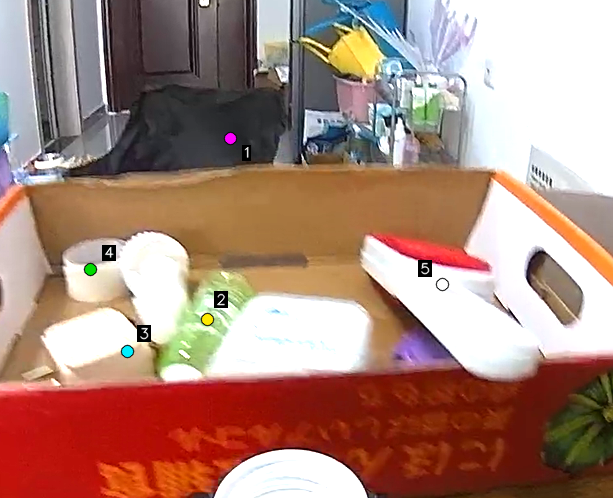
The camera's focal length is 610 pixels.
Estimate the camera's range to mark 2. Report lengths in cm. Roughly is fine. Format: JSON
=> {"answer_cm": 29}
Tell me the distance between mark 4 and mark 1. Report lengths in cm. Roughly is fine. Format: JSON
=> {"answer_cm": 137}
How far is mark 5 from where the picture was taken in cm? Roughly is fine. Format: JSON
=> {"answer_cm": 26}
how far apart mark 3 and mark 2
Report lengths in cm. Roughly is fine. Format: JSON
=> {"answer_cm": 4}
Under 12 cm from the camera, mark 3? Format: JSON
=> {"answer": false}
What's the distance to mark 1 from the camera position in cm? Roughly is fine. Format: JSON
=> {"answer_cm": 169}
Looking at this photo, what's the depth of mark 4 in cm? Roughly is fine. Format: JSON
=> {"answer_cm": 36}
